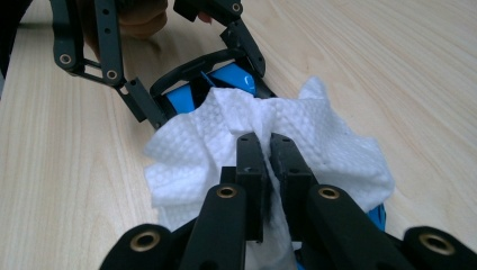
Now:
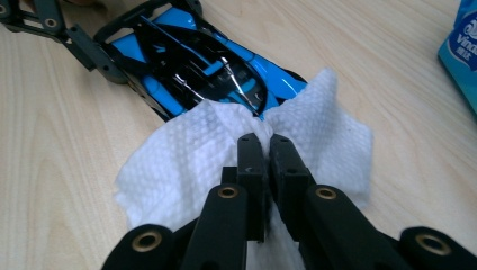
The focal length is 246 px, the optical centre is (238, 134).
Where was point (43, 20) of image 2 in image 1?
moved
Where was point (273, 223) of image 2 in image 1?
moved
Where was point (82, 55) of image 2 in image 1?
moved
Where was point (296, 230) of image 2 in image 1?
on the gripper
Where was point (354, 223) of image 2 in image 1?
on the gripper
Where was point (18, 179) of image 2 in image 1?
[70, 232]
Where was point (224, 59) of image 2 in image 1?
moved
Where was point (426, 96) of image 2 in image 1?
out of view
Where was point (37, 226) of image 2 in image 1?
out of view
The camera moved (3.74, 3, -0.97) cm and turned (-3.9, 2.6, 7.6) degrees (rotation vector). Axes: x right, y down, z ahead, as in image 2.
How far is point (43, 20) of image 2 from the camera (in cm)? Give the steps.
Match in image 1: it moved, so can't triangulate
Depth ≈ 13.7 cm
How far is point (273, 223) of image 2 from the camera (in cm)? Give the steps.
Match in image 1: it moved, so can't triangulate
Depth ≈ 7.9 cm
